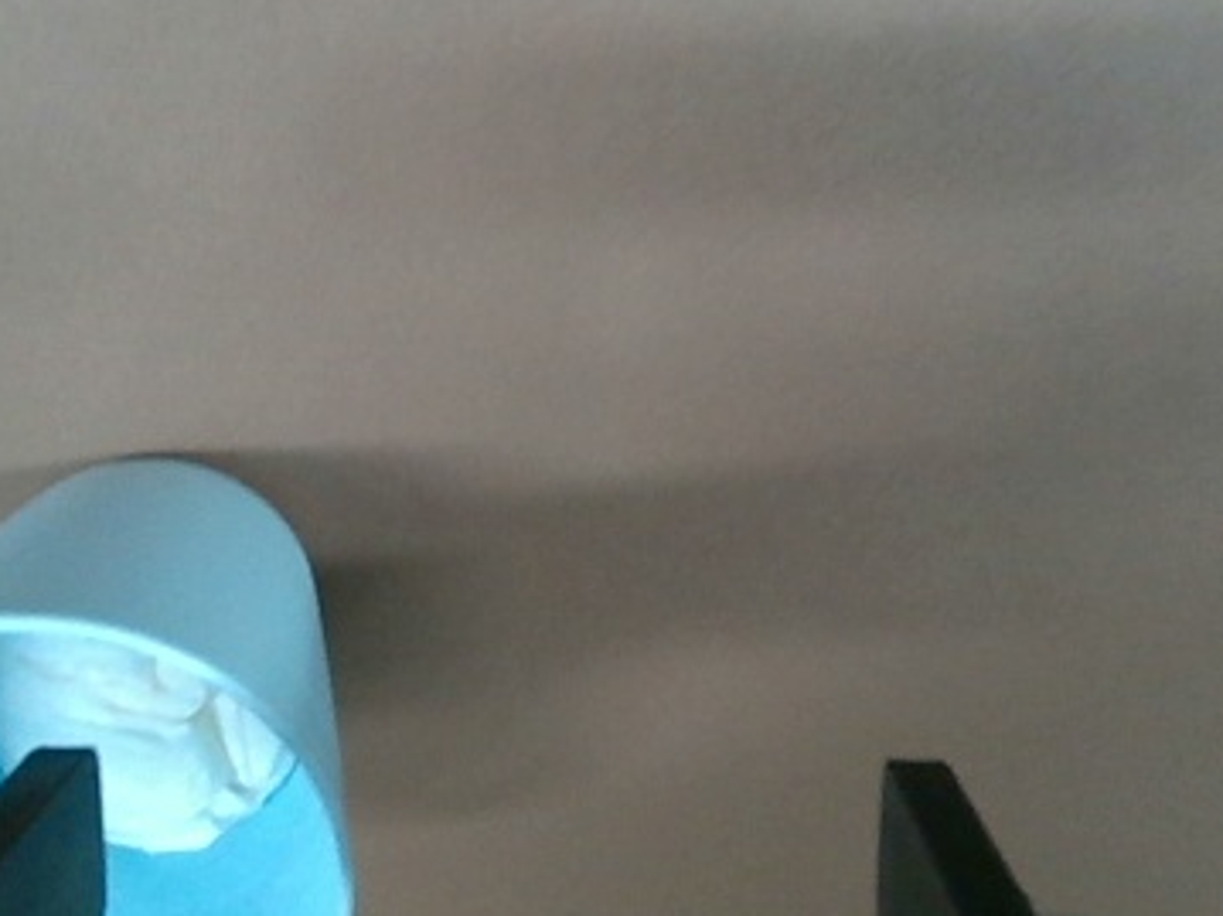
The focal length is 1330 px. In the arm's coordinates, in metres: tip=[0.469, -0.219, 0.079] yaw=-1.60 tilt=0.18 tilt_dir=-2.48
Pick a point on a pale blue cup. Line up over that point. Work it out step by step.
Pale blue cup: at (161, 556)
Where the gripper would land: (468, 566)
Gap right in the picture ~ -0.045 m
Gap up in the picture ~ 0.026 m
Picture right, in the arm's axes = (cos(yaw), sin(yaw)) = (cos(-1.60), sin(-1.60)) = (-0.029, -1.000)
Picture up, in the arm's axes = (-sin(yaw), cos(yaw)) = (1.000, -0.029)
Move = gap right * picture right + gap up * picture up = -0.045 * (-0.029, -1.000) + 0.026 * (1.000, -0.029) = (0.027, 0.044) m
Goal = tip + move = (0.469, -0.219) + (0.027, 0.044) = (0.496, -0.175) m
Distance to move = sqrt(0.027**2 + 0.044**2) = 0.052 m
Lined up before moving (within 0.02 m)? 0.052 >= 0.02, so no
